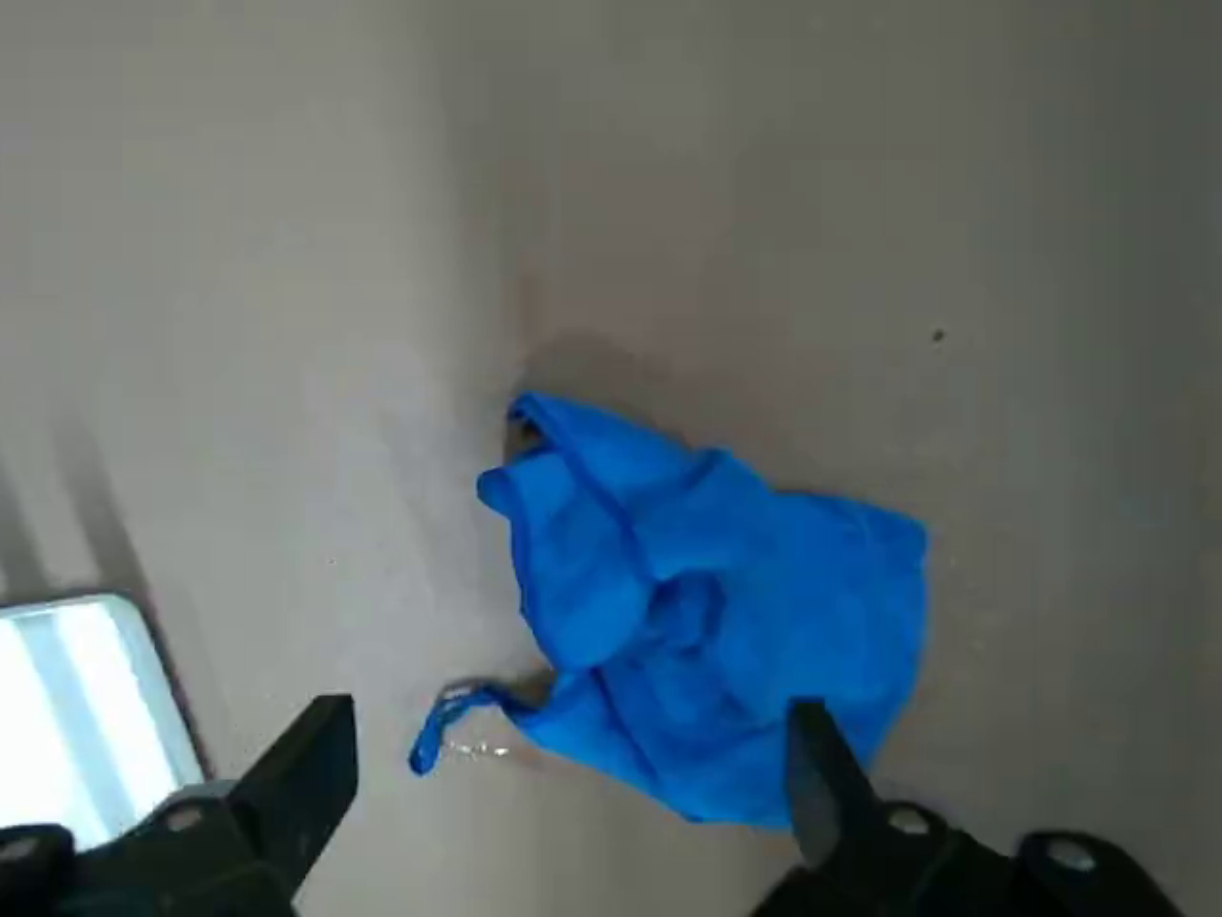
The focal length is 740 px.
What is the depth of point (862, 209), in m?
0.231
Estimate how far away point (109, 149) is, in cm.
22.4
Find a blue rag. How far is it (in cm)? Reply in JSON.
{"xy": [697, 597], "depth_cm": 24.4}
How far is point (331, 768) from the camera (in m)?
0.132
